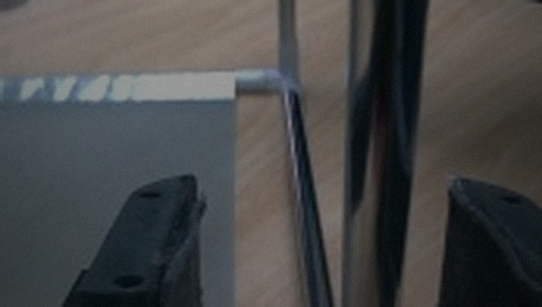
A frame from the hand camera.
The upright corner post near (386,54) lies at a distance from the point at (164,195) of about 0.041 meters.
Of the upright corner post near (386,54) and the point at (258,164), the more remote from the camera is the point at (258,164).
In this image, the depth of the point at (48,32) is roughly 0.453 meters.
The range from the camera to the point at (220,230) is 0.265 meters.
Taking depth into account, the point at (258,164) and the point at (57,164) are 0.091 meters apart.
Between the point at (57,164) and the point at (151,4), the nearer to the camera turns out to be the point at (57,164).
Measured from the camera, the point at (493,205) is 0.093 meters away.
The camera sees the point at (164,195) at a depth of 0.098 meters.
